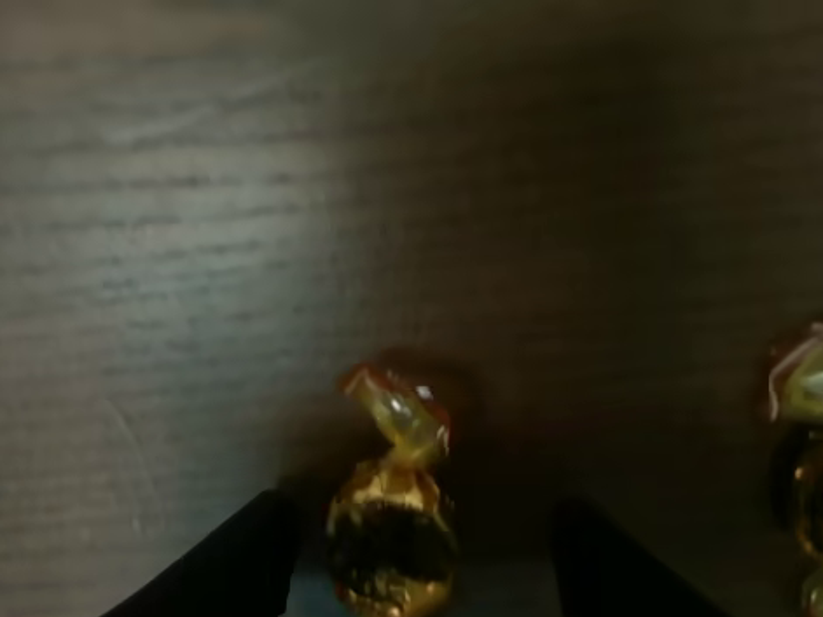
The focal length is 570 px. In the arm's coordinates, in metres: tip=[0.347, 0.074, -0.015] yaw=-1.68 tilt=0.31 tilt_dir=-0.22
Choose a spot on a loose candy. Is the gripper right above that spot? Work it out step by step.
Loose candy: at (390, 525)
Going straight down, the gripper lands at: (432, 495)
Gap right in the picture ≈ -0.006 m
Gap up in the picture ≈ 0.002 m
Picture right, in the arm's axes = (cos(yaw), sin(yaw)) = (cos(-1.68), sin(-1.68)) = (-0.109, -0.994)
Picture up, in the arm's axes = (-sin(yaw), cos(yaw)) = (0.994, -0.109)
Move = gap right × picture right + gap up × picture up = -0.006 × (-0.109, -0.994) + 0.002 × (0.994, -0.109) = (0.003, 0.006) m
Target = tip + move = (0.347, 0.074) + (0.003, 0.006) = (0.350, 0.080) m
Distance to move = √(0.003² + 0.006²) = 0.007 m
Lined up (within 0.02 m)? 0.007 < 0.02, so yes
